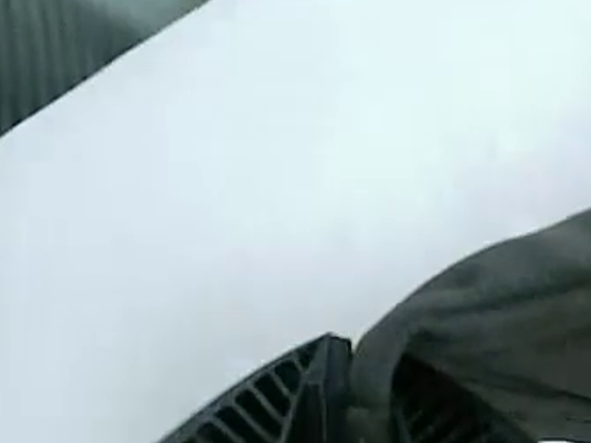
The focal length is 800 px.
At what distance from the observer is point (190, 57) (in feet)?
1.65

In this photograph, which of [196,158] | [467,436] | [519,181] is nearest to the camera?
[467,436]

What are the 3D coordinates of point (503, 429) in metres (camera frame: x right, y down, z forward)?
(0.028, 0.028, 0.104)

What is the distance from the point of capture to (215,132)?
18.60 inches

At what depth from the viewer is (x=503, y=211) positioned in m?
0.35

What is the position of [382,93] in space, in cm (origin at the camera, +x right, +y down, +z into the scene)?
(4.5, -6.6, 41.1)

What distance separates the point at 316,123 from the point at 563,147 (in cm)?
13.9

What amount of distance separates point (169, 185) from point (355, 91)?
12.9 cm

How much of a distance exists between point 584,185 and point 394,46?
13.3 centimetres

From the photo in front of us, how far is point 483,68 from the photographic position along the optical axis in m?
0.38

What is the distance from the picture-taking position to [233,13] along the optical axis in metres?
0.49

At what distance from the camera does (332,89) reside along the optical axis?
1.416 feet

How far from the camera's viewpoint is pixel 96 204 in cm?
51.3

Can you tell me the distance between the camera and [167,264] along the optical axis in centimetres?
46.2

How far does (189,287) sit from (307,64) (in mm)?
139

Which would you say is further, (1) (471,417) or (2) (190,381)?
(2) (190,381)

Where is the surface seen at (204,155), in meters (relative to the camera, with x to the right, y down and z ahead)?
(-0.051, -0.038, 0.472)

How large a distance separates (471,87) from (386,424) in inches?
11.42

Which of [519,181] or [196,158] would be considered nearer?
[519,181]

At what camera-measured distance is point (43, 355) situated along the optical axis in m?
0.50

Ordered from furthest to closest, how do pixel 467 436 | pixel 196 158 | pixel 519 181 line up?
pixel 196 158 → pixel 519 181 → pixel 467 436

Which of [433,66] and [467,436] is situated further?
[433,66]
